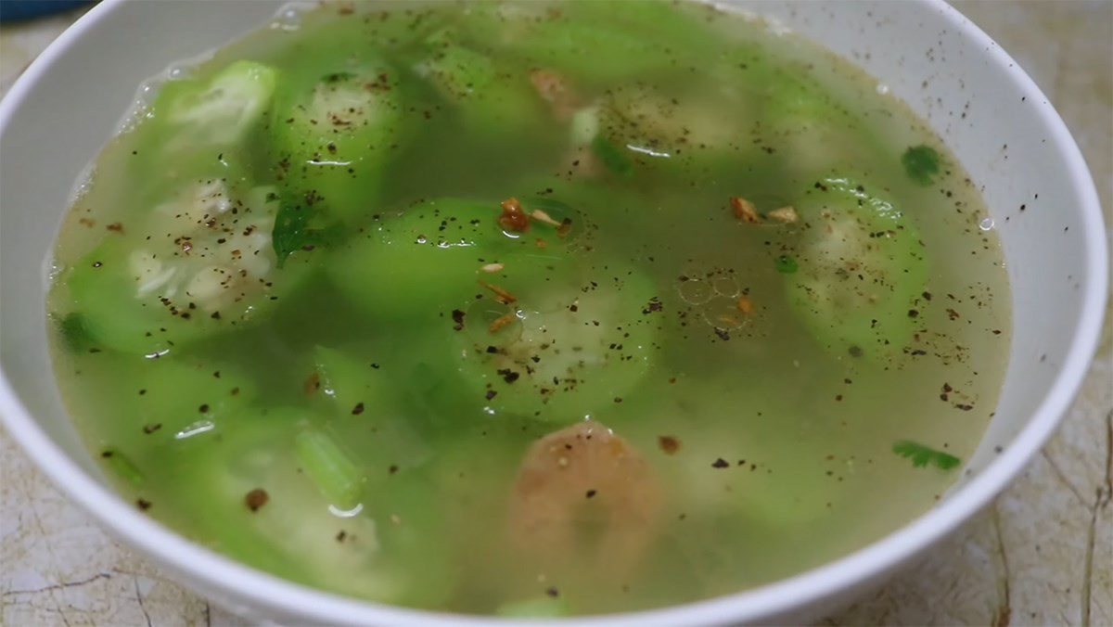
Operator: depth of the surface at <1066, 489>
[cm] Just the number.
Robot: 27.7
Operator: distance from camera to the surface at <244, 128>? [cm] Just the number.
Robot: 29.1
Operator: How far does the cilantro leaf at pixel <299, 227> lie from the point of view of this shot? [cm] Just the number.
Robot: 26.9
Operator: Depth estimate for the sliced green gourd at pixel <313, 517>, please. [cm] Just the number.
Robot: 22.8
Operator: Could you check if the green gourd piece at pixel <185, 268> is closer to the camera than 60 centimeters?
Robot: Yes.
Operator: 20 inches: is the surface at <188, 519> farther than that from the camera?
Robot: No.
